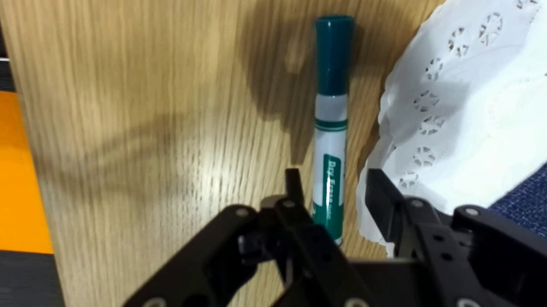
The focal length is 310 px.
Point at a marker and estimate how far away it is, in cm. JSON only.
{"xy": [335, 27], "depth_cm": 13.7}
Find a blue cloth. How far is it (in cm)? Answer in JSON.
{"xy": [521, 206], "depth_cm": 19.7}
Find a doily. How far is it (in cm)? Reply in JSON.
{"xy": [460, 148], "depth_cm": 18.0}
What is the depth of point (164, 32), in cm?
14.5
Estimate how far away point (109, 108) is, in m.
0.16
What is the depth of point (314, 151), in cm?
17.1
